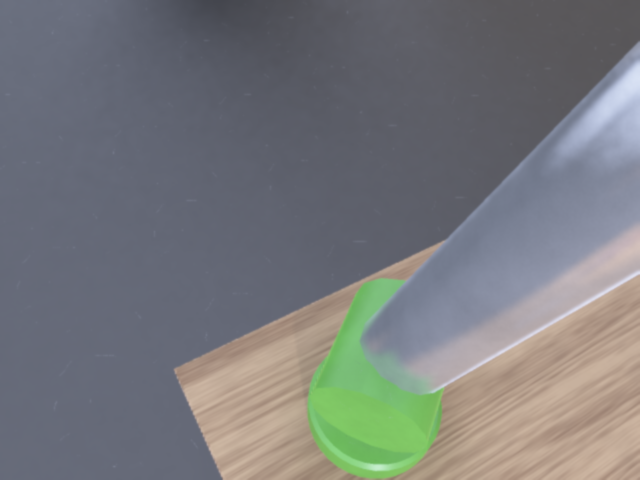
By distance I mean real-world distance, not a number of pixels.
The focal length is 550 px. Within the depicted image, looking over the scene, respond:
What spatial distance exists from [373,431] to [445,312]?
168 mm

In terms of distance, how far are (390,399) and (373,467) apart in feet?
0.420

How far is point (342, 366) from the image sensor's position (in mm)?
416

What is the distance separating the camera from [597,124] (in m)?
0.212

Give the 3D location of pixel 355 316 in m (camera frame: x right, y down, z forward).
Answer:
(0.029, 0.063, 0.452)

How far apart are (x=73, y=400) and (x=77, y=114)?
3.575 ft

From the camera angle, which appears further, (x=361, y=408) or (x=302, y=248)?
(x=302, y=248)

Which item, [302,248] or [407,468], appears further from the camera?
[302,248]

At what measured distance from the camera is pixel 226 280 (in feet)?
5.258

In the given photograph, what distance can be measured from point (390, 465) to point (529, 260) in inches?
11.86

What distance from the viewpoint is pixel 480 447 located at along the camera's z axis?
534mm

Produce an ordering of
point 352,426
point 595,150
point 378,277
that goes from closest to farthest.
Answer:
point 595,150
point 352,426
point 378,277

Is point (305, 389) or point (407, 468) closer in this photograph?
point (407, 468)

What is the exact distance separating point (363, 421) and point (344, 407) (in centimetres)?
2.1

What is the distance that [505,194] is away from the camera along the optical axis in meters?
0.266

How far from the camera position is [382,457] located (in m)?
0.489

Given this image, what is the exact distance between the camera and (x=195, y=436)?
1.331 metres

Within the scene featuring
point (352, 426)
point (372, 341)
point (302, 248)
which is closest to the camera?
point (372, 341)

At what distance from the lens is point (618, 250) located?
0.226m

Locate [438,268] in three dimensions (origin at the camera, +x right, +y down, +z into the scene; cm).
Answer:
(6.8, 1.6, 31.9)

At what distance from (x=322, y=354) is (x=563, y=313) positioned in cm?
33.5

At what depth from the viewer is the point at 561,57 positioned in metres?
2.370

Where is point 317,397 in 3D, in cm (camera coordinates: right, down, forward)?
(-0.2, 12.4, 43.4)
